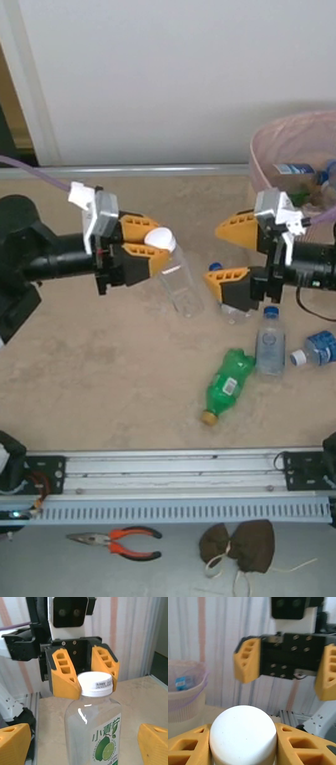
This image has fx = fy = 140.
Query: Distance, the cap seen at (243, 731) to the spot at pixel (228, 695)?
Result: 76.1 cm.
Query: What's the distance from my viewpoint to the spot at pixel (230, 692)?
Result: 81.0 cm.
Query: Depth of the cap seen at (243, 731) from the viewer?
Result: 7.5 cm.
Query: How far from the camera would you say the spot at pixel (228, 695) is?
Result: 82.1 cm.
